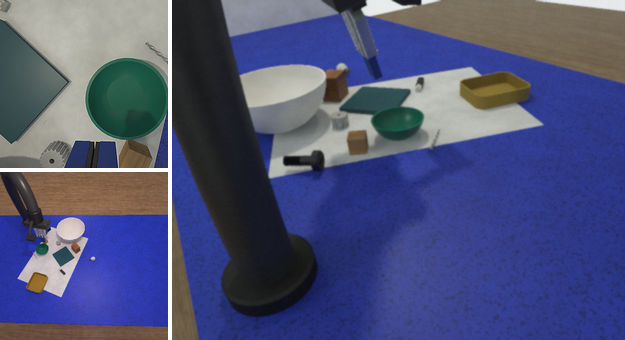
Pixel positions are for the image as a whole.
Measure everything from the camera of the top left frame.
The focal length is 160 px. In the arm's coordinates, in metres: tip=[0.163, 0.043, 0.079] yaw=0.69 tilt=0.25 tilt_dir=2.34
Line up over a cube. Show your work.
Cube: pixel (134, 155)
Spot straight below the gripper: (104, 111)
Offset right in the image ≈ 0.035 m
Offset up in the image ≈ -0.044 m
Image right, in the arm's axes = (cos(yaw), sin(yaw)) = (cos(0.69), sin(0.69)) = (0.771, 0.637)
Image up, in the arm's axes = (-sin(yaw), cos(yaw)) = (-0.637, 0.771)
Move = offset right × image right + offset up × image up = 0.035 × (0.771, 0.637) + (-0.044) × (-0.637, 0.771) = (0.055, -0.012) m
Goal = tip + move = (0.163, 0.043) + (0.055, -0.012) = (0.218, 0.031) m
Distance to move = √(0.055² + (-0.012)²) = 0.056 m
Lined up to begin with (within 0.02 m)? 0.056 ≥ 0.02, so no
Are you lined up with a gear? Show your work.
Gear: pixel (55, 153)
Spot straight below the gripper: (104, 111)
Offset right in the image ≈ -0.056 m
Offset up in the image ≈ -0.049 m
Image right, in the arm's axes = (cos(yaw), sin(yaw)) = (cos(0.69), sin(0.69)) = (0.771, 0.637)
Image up, in the arm's axes = (-sin(yaw), cos(yaw)) = (-0.637, 0.771)
Move = offset right × image right + offset up × image up = -0.056 × (0.771, 0.637) + (-0.049) × (-0.637, 0.771) = (-0.012, -0.073) m
Goal = tip + move = (0.163, 0.043) + (-0.012, -0.073) = (0.151, -0.030) m
Distance to move = √((-0.012)² + (-0.073)²) = 0.074 m
Lined up (within 0.02 m)? 0.074 ≥ 0.02, so no
